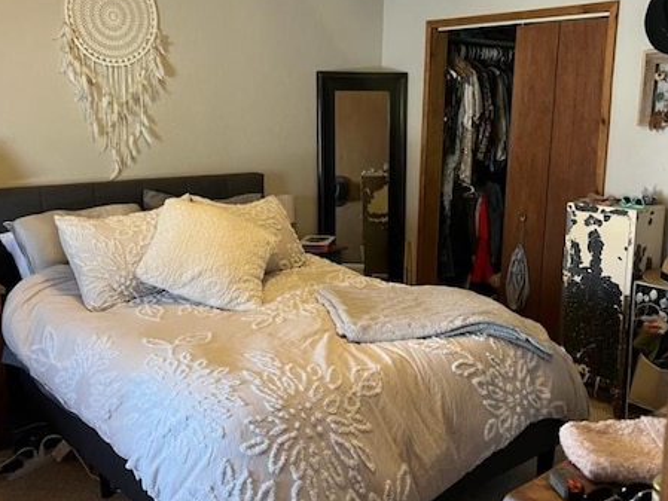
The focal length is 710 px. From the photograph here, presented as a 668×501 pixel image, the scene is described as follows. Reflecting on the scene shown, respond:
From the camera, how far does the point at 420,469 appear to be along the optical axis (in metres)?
2.11

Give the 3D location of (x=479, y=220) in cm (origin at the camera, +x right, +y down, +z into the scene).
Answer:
(95, -20, 471)

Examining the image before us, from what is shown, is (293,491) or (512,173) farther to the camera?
(512,173)

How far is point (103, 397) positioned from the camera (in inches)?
87.4

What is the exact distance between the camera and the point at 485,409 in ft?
7.61

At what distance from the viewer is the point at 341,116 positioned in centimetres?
452

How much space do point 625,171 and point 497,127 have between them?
1128 mm

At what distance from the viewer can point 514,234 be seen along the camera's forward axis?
442cm

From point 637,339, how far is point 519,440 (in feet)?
3.76

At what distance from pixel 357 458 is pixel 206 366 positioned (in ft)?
1.70

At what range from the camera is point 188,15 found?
377 centimetres

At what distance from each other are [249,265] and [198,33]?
63.0 inches

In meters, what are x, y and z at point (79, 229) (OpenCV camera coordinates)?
(-1.04, -0.08, 2.86)

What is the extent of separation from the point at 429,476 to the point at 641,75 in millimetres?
2438

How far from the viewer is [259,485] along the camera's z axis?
179cm

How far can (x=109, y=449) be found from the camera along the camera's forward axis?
7.57 ft

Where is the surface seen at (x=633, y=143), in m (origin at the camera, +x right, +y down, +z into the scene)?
(1.51, -0.54, 3.66)

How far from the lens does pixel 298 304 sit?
2.75m

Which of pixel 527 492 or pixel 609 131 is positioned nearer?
pixel 527 492

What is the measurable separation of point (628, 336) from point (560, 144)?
120 centimetres

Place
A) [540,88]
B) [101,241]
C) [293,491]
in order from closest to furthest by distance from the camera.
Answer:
1. [293,491]
2. [101,241]
3. [540,88]

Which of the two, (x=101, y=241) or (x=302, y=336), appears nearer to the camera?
(x=302, y=336)

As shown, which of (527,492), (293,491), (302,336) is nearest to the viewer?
(527,492)
